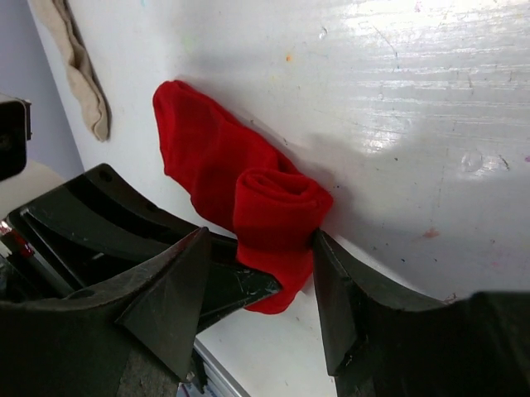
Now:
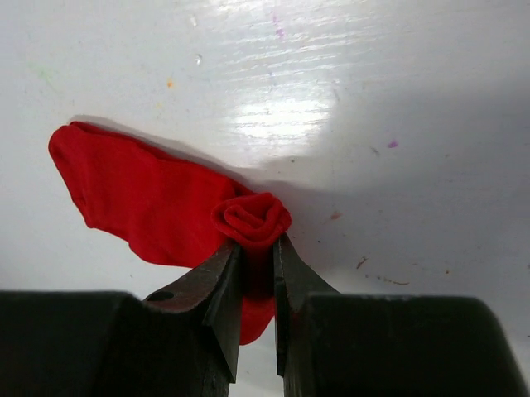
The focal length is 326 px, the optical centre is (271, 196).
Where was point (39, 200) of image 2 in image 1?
[152, 157]
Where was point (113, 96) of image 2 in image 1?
[234, 66]
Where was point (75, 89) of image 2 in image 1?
[205, 57]
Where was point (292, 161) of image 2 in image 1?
[395, 159]
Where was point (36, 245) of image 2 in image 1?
hidden
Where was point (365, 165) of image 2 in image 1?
[486, 178]
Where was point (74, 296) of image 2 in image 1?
on the gripper
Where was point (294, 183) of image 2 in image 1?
[391, 185]
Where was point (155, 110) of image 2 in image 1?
[268, 84]
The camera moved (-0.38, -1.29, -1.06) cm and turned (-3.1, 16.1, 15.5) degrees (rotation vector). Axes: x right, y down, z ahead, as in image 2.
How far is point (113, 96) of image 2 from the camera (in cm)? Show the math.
In image 1: (234, 66)
Lens distortion: small
Without the rotation = (234, 66) rotated by (3.1, -16.1, -15.5) degrees = (93, 62)
Disparity in y = 62 - 96 = -34 px
Pixels from centre = 62 - 196 = -134 px
Depth = (focal length · move down - pixels from centre · move ahead) / disparity = (326 · (-1.29) - (-134) · (-1.06)) / (-34) = (-420.54 - 142.04) / (-34) = -562.58 / (-34) = 16.5 cm
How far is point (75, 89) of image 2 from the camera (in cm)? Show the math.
In image 1: (205, 57)
Lens distortion: small
Without the rotation = (205, 57) rotated by (3.1, -16.1, -15.5) degrees = (54, 57)
Disparity in y = 57 - 89 = -32 px
Pixels from centre = 57 - 196 = -139 px
Depth = (focal length · move down - pixels from centre · move ahead) / disparity = (326 · (-1.29) - (-139) · (-1.06)) / (-32) = (-420.54 - 147.34) / (-32) = -567.88 / (-32) = 17.7 cm
